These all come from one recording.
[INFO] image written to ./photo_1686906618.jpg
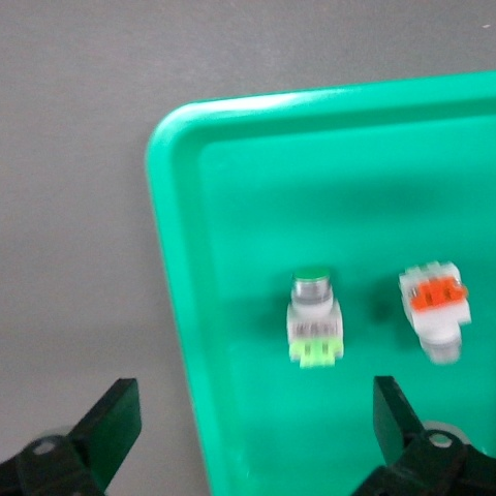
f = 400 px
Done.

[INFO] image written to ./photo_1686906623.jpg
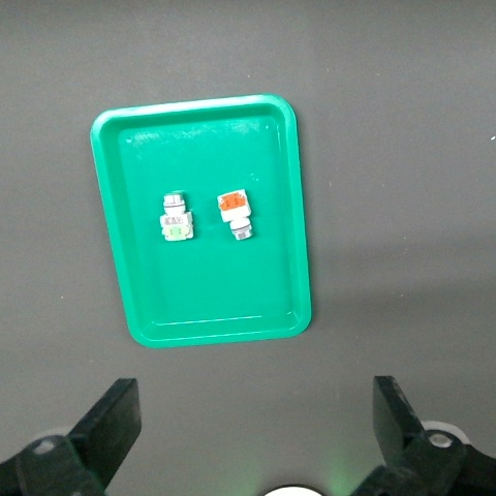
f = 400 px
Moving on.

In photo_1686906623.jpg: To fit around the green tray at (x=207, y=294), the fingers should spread 26.2 centimeters.
